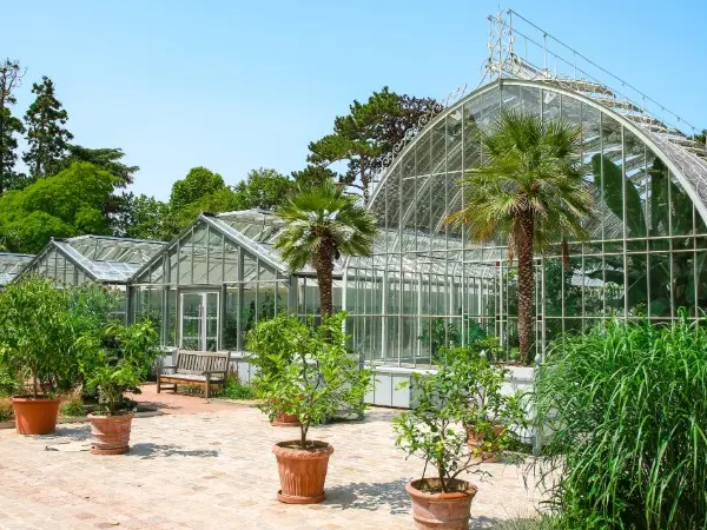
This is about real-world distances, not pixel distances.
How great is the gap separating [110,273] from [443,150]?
1200 centimetres

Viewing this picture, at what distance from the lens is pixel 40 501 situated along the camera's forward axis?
747cm

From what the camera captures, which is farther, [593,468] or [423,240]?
[423,240]

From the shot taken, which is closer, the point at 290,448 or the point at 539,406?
the point at 539,406

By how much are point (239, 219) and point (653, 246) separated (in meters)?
10.9

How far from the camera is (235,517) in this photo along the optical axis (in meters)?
6.92

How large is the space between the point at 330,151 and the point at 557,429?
28.7 m

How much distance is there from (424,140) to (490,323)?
170 inches

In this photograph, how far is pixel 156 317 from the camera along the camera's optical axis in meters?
20.7

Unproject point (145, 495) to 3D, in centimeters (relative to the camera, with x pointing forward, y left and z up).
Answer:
(780, 222, -246)

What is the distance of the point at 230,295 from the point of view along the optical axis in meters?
18.8

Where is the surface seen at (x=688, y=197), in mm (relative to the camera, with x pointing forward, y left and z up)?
(12225, -5630, 1138)

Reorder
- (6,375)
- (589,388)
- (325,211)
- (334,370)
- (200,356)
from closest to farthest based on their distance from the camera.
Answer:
(589,388)
(334,370)
(6,375)
(325,211)
(200,356)

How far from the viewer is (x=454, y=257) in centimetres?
1681

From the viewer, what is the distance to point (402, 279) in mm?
15803

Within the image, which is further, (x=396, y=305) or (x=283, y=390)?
(x=396, y=305)

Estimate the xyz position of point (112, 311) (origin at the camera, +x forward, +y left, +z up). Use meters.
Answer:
(21.57, 7.13, -1.38)

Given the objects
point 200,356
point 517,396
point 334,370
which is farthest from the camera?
point 200,356

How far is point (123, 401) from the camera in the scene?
36.4 ft

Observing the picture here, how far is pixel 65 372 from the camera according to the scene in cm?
1188

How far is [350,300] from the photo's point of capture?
1673 centimetres

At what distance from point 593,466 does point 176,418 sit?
9777mm

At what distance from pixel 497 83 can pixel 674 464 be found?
11.0m
